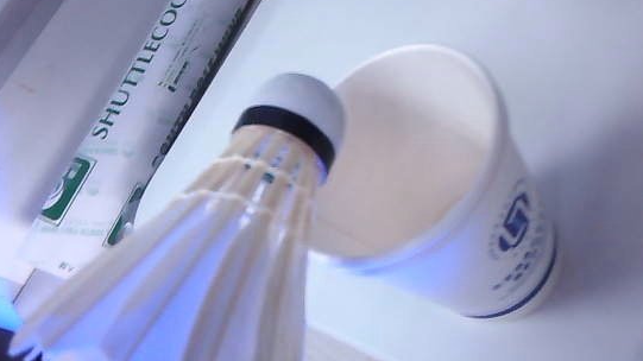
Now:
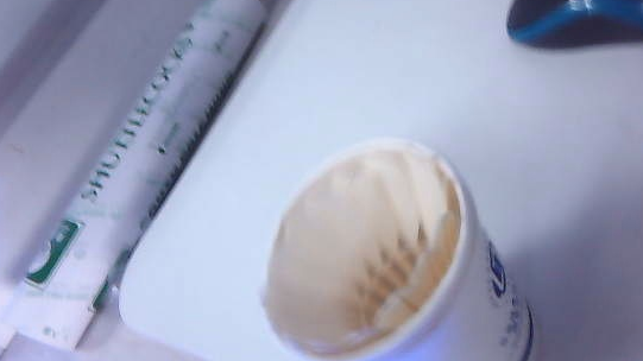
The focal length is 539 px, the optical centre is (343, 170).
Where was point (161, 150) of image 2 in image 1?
[171, 88]
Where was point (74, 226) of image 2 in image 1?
[86, 163]
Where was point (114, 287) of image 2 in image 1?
[128, 223]
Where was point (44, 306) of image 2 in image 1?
[59, 242]
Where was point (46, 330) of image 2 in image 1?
[62, 265]
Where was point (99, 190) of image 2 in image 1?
[110, 127]
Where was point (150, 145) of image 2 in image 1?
[160, 83]
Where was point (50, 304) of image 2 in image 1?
[65, 239]
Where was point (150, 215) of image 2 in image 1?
[162, 151]
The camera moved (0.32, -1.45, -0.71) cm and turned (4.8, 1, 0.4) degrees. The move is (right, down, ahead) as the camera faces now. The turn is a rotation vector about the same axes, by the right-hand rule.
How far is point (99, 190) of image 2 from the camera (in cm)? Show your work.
Match in image 1: (110, 127)
Lens distortion: small
Corrected for the turn = (110, 127) rotated by (-4.8, -1, -0.4) degrees = (99, 174)
Parallax in y = 174 − 190 = -16 px
Pixels from centre = 174 − 170 = 4 px
Depth = (focal length × move down − pixels from centre × move ahead) ÷ parallax = (539 × (-1.45) − 4 × (-0.71)) ÷ (-16) = (-781.55 − (-2.84)) ÷ (-16) = -778.71 ÷ (-16) = 48.7 cm
